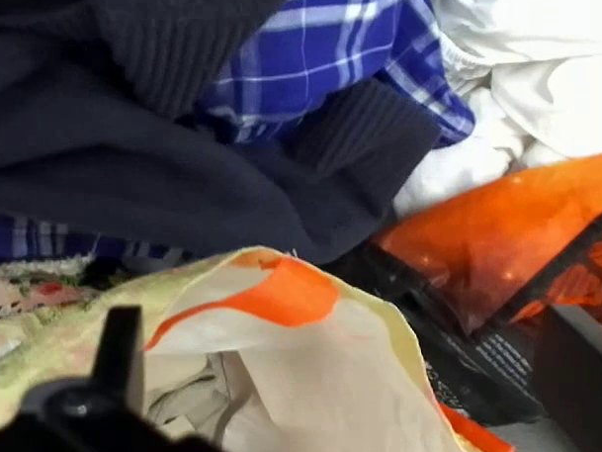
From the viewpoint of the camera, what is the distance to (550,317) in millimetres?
161

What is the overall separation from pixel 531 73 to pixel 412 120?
0.123 metres

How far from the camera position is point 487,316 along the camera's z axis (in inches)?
19.85

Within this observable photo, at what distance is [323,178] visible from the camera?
46.8cm

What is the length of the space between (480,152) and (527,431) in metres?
0.441

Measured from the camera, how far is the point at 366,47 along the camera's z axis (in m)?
0.408

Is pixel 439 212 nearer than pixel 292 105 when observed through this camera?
No

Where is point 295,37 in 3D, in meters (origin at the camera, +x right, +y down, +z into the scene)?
(-0.004, -0.092, 0.361)

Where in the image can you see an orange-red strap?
(289, 293)

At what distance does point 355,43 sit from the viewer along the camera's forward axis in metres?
0.396

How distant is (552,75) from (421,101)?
9.9cm

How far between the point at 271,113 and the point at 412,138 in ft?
0.405

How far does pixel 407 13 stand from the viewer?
48.5 centimetres

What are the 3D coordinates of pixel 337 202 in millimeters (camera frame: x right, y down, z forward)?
(23, -15, 482)

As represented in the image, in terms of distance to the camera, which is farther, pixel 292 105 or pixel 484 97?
pixel 484 97

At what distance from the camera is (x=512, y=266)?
1.635 feet

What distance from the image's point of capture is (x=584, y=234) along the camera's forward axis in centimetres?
49.0
